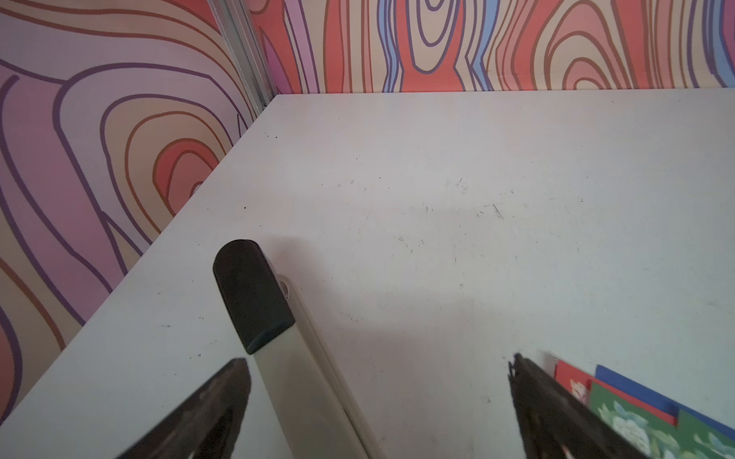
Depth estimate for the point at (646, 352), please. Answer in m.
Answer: 0.152
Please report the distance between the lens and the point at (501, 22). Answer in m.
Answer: 0.328
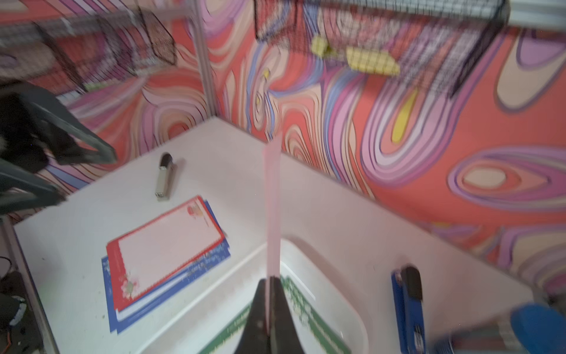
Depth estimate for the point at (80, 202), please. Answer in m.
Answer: 0.589
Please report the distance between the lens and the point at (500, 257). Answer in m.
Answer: 0.516
